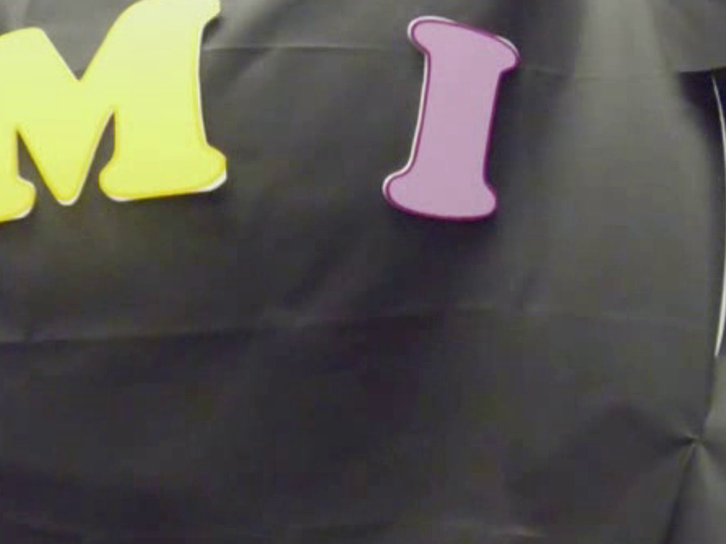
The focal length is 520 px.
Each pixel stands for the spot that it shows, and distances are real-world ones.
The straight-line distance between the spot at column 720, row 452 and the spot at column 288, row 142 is 25.6 in.
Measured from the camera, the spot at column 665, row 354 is 21.3 in away.
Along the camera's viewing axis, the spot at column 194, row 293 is 22.7 in out.
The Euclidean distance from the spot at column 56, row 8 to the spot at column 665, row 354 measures 36.4 in.
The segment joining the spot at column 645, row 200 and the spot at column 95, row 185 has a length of 25.2 in.
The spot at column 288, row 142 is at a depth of 22.5 in.
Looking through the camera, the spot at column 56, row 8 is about 20.7 in away.
